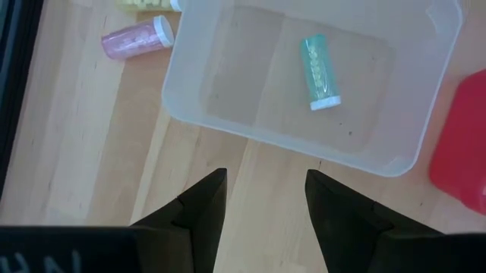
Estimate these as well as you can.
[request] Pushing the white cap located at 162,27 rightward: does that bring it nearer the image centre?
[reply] yes
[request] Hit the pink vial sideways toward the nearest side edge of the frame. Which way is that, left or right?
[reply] left
